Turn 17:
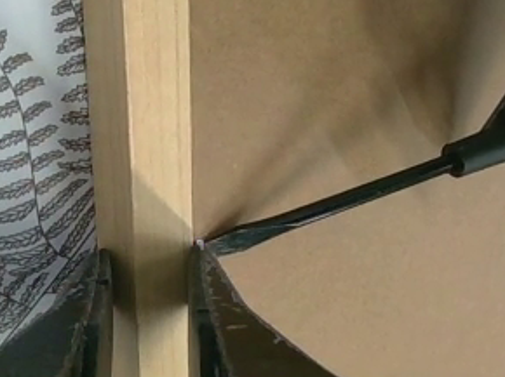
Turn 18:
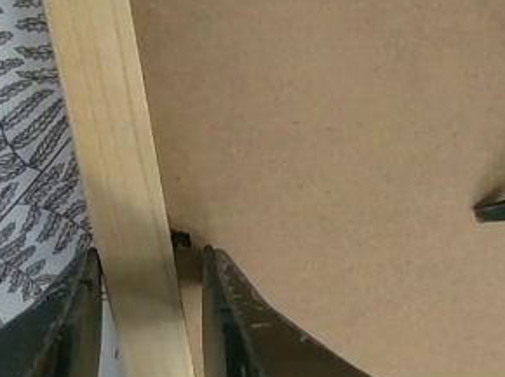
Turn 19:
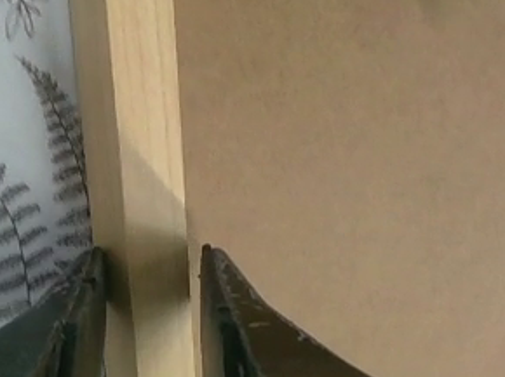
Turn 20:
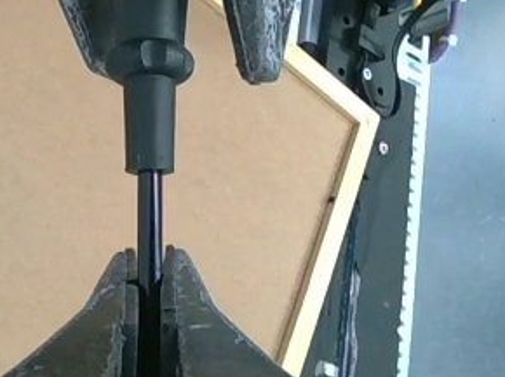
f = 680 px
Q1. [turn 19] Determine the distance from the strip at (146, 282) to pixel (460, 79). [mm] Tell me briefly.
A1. Just about 123 millimeters.

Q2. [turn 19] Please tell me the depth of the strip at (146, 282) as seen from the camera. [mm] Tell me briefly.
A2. Somewhere near 143 millimeters.

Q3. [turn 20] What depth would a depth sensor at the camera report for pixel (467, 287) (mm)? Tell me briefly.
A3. Close to 551 millimeters.

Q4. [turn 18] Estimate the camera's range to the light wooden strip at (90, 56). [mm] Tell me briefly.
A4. It's 123 millimeters away.

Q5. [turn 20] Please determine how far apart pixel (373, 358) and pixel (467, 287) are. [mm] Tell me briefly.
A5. 120 millimeters

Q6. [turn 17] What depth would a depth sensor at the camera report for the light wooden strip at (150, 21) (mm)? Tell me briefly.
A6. About 127 millimeters.

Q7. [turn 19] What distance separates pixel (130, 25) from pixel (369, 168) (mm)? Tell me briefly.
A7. About 92 millimeters.

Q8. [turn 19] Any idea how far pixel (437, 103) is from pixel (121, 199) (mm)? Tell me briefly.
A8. Straight line: 114 millimeters.

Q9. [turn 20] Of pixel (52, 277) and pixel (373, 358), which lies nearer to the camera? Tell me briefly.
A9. Pixel (52, 277) sits closer.

